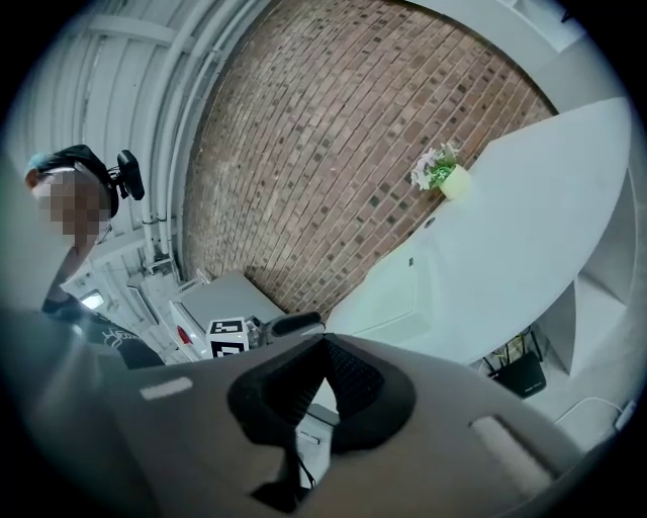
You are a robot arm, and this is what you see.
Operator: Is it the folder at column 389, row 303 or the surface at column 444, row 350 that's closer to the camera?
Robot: The surface at column 444, row 350.
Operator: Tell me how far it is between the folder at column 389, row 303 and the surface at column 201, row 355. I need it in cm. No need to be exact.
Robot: 129 centimeters.
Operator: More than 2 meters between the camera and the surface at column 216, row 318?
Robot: No.
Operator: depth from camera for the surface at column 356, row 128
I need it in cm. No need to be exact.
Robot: 57 centimeters.
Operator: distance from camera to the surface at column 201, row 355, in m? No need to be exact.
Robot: 0.83 meters.
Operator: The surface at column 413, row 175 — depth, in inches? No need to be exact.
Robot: 19 inches.
